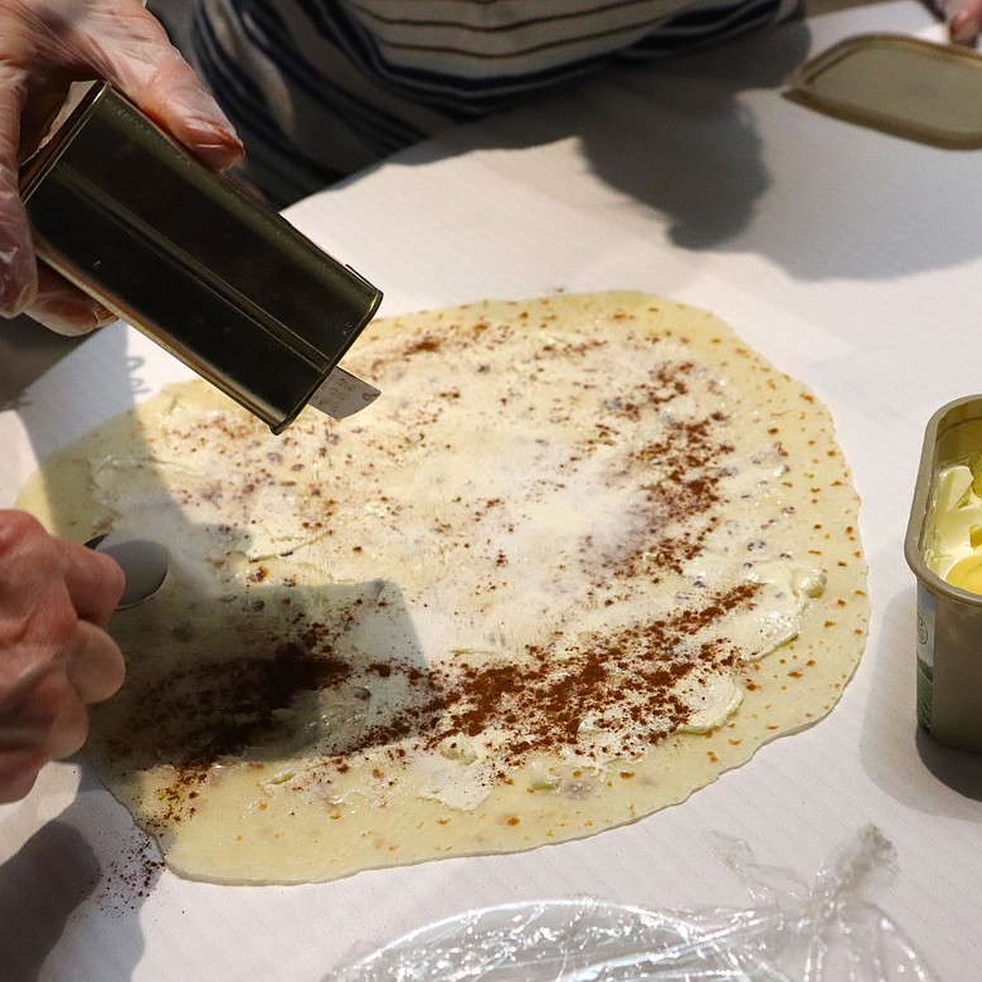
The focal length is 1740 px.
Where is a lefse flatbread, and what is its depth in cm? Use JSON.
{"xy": [467, 588], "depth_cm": 73.1}
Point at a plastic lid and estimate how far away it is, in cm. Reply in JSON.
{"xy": [922, 90], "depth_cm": 103.3}
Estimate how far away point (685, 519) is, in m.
0.756
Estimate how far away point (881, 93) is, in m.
1.033
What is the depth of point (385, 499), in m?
0.781
